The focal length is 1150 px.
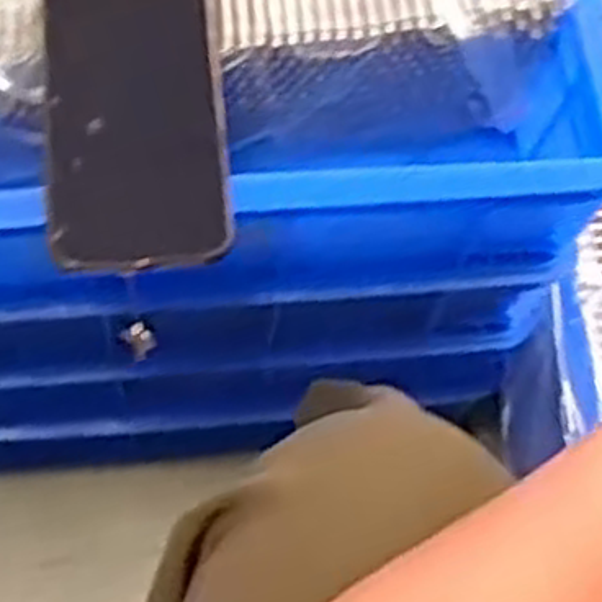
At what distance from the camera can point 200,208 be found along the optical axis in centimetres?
48.0

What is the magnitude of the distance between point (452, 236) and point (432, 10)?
115mm

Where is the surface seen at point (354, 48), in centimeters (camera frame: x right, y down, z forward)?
(2.6, -12.3, 55.3)

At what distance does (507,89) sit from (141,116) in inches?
7.82

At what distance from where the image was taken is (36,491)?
2.796 ft

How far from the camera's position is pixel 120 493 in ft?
2.84

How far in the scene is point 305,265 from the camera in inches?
22.92

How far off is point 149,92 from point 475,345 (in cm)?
29.6

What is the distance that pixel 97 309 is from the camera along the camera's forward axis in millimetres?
573

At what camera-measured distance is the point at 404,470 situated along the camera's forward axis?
1.273 ft

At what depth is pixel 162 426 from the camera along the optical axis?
0.76 metres

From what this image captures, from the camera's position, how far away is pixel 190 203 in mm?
480

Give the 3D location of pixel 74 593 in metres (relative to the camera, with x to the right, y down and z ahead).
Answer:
(-0.162, 0.207, 0.836)

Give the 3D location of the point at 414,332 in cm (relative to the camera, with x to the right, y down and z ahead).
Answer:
(6.6, 1.8, 68.7)

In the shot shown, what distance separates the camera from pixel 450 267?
1.950 ft

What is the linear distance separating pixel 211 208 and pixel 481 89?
0.17m
